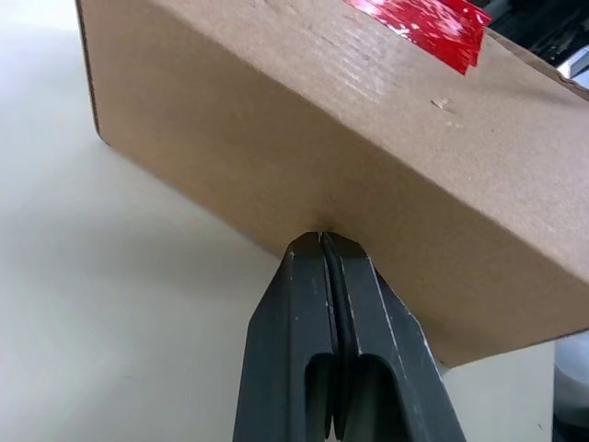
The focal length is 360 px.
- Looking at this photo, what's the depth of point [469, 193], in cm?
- 7.3 cm
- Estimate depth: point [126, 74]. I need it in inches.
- 3.4 in
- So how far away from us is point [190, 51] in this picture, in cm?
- 7.4 cm
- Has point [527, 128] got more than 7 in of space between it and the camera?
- no
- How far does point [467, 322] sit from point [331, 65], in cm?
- 7.3 cm
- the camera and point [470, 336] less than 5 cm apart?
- no
